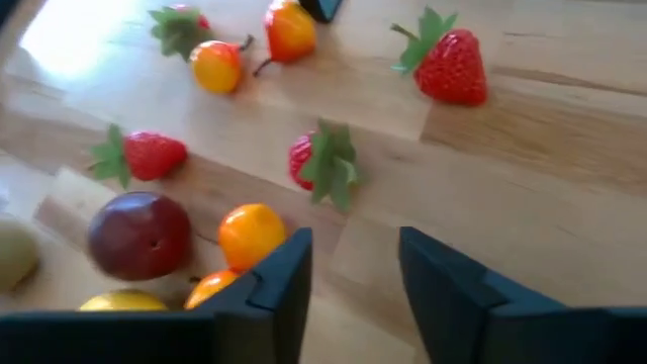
> Tell me how to nudge the arm so it's aiming right at the larger strawberry at column 450, row 63. Answer in millimeters. Roughly is fine.
41 millimetres right, then 54 millimetres up
> Exercise: find the lateral displacement from the fingertips to the dark-red plum at column 137, row 235. Answer in millimeters. Roughly is fine.
102 millimetres left
> How far should the end effector advance along its axis to be level with the larger strawberry at column 450, row 63? Answer in millimeters. Roughly is fine.
approx. 56 millimetres
